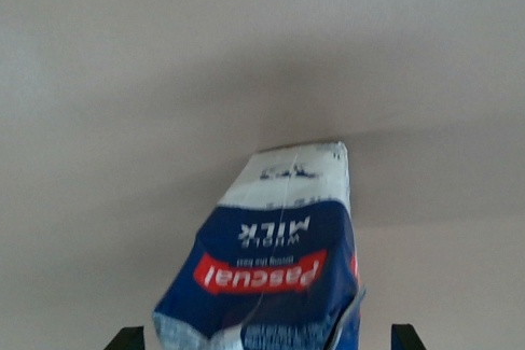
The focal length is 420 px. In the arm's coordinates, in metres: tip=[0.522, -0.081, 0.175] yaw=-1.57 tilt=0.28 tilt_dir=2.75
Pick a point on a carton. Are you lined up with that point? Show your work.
Carton: at (272, 276)
Where the gripper would land: (268, 332)
Error right in the picture ≈ 0.001 m
Error up in the picture ≈ 0.019 m
Picture right, in the arm's axes = (cos(yaw), sin(yaw)) = (cos(-1.57), sin(-1.57)) = (0.001, -1.000)
Picture up, in the arm's axes = (-sin(yaw), cos(yaw)) = (1.000, 0.001)
Move = error right · picture right + error up · picture up = 0.001 · (0.001, -1.000) + 0.019 · (1.000, 0.001) = (0.019, -0.001) m
New position = tip + move = (0.522, -0.081) + (0.019, -0.001) = (0.541, -0.082) m
Length of the move = √(0.019² + (-0.001)²) = 0.019 m
Lined up (within 0.02 m)? 0.019 < 0.02, so yes
